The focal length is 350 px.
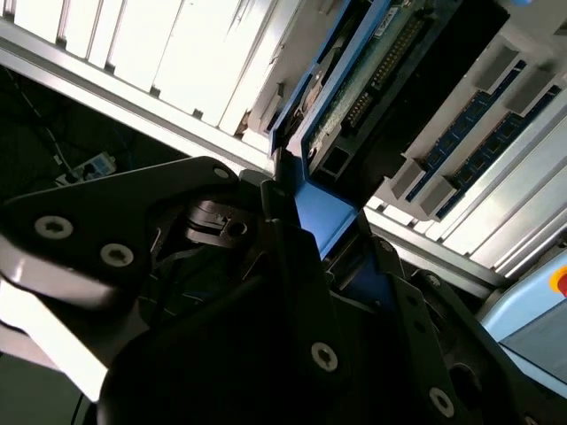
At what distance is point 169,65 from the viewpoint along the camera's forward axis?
286 millimetres

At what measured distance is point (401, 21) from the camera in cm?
11.2

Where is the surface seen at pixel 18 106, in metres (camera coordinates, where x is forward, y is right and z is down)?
(1.122, -0.856, -0.337)

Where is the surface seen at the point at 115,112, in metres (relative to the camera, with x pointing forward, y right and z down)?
(0.305, -0.146, -0.087)

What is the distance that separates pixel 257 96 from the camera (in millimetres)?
297

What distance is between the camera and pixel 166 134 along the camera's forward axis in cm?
31.6

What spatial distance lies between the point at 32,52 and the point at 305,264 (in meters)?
0.322

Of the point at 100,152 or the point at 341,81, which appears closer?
the point at 341,81

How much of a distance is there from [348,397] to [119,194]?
6.7cm

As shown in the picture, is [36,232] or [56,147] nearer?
[36,232]

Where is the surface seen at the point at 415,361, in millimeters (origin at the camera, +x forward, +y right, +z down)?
(75, 29, 33)

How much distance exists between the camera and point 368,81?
0.117m

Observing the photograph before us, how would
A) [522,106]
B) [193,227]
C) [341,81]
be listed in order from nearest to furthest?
[193,227] < [341,81] < [522,106]

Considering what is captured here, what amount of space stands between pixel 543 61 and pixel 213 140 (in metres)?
0.275

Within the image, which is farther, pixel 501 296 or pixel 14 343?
pixel 501 296

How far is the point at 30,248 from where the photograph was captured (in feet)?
0.200

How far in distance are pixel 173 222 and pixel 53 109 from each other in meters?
1.294

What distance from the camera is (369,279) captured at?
111mm

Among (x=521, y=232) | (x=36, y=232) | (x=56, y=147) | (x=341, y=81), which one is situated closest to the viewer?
(x=36, y=232)

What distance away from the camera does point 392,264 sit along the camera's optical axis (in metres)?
0.117

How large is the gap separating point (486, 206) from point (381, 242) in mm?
281

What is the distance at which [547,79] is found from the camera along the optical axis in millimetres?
264

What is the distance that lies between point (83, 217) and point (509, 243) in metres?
0.415
